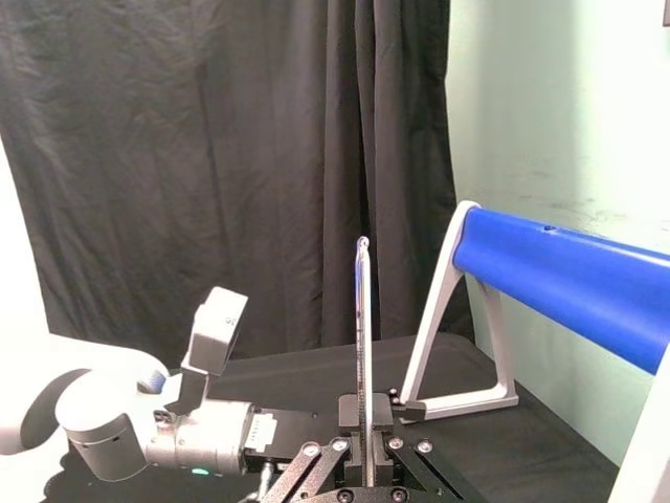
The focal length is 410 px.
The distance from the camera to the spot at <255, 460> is 0.32 metres.
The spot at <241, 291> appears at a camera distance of 1.27 metres.
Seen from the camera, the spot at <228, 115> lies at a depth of 1.15 metres.
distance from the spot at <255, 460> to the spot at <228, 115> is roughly 1.02 metres
